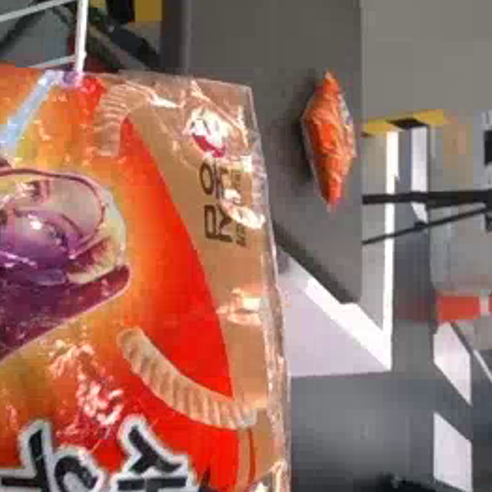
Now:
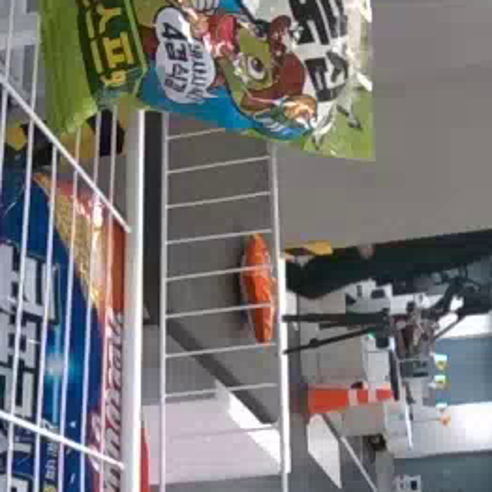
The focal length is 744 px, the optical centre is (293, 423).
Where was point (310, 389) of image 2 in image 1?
[438, 295]
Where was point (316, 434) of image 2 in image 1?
[445, 346]
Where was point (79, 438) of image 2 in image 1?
out of view
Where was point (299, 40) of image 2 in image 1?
out of view
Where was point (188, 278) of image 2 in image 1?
hidden
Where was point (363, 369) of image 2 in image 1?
out of view
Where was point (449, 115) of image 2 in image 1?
out of view
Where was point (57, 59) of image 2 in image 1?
out of view
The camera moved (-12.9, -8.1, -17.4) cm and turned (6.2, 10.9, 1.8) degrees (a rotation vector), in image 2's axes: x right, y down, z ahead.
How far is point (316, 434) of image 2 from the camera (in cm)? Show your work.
Match in image 1: (445, 346)
Lens distortion: small
Without the rotation = (445, 346) rotated by (-6.2, -10.9, -1.8) degrees = (300, 425)
Disparity in x = 300 - 316 = -16 px
Pixels from centre = 300 - 293 = 7 px
Depth = (focal length * move right - pixels from centre * move ahead) / disparity = (744 * (-12.9) - 7 * (-17.4)) / (-16) = (-9597.6 - (-121.8)) / (-16) = -9475.8 / (-16) = 592.2 cm
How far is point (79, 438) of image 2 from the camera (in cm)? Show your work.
Match in image 1: out of view, so can't triangulate
Depth by eye ~ 43.8 cm
